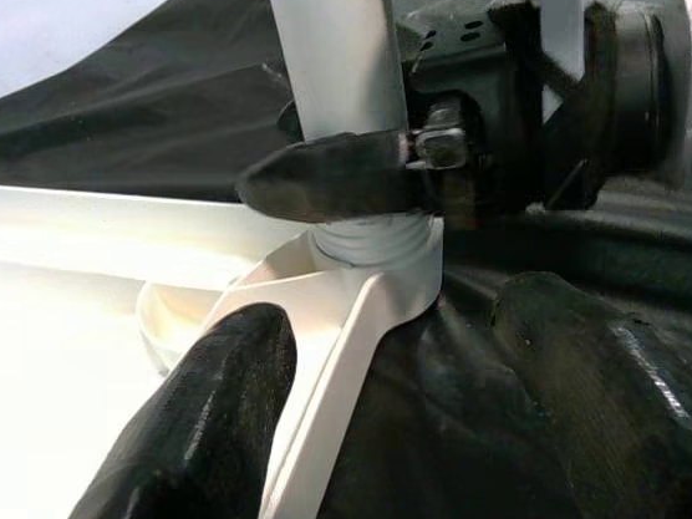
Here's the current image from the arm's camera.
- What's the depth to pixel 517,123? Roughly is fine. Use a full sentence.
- The estimated depth of pixel 517,123 from the camera is 14 cm.
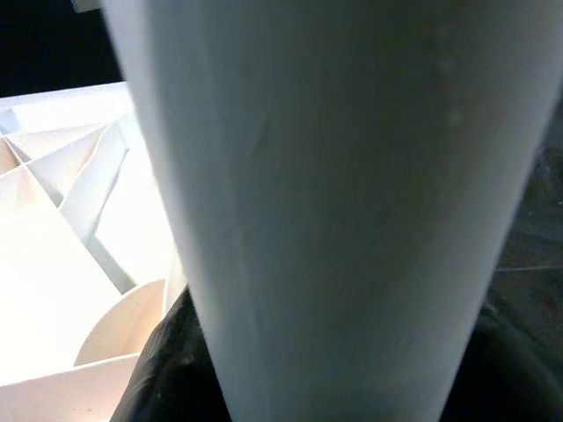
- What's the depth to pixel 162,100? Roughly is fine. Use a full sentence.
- The estimated depth of pixel 162,100 from the camera is 5 cm.
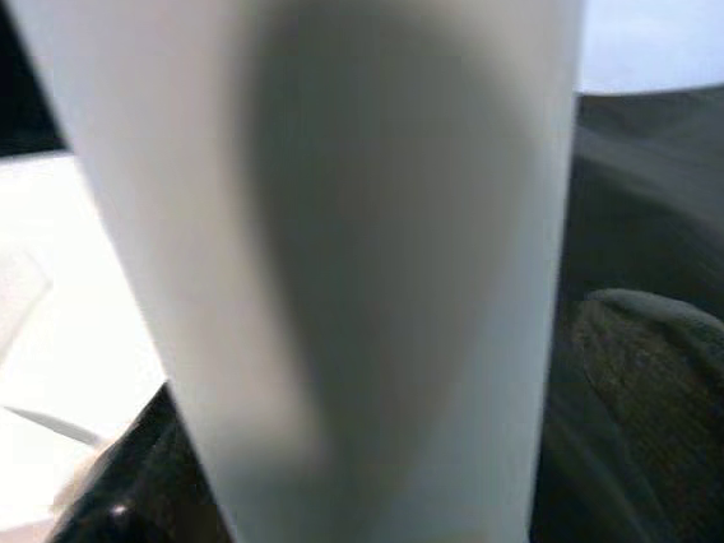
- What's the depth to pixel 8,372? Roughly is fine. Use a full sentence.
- The estimated depth of pixel 8,372 from the camera is 21 cm.
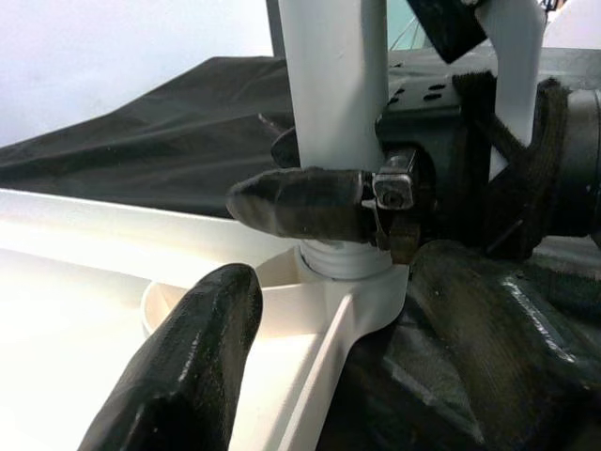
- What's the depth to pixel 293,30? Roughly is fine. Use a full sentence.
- The estimated depth of pixel 293,30 from the camera is 13 cm.
